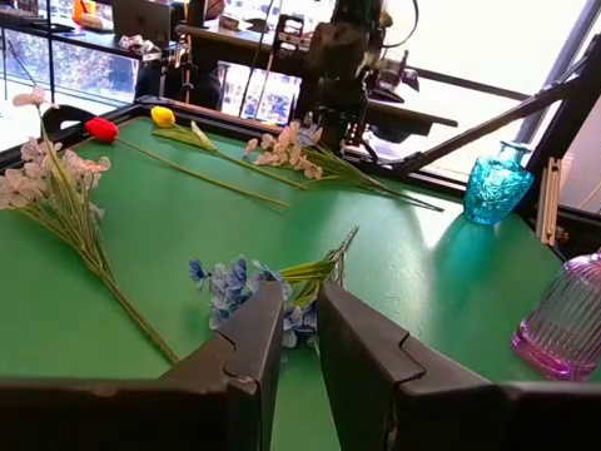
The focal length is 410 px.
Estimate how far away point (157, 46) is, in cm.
235.6
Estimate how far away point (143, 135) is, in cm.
70.3
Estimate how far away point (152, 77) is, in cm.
238.4
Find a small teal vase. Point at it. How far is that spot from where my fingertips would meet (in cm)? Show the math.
Where the fingertips would meet: pixel (300, 300), depth ≈ 11.0 cm
Small teal vase: pixel (500, 182), depth ≈ 63.1 cm
Forward = object depth − fingertip depth = 63.1 − 11.0 = 52.1 cm
Right of the fingertips ≈ 36.2 cm
Down from the fingertips ≈ -9.3 cm
Distance = √(forward² + right² + down²) = √(52.1² + 36.2² + (-9.3)²) = 64.1 cm
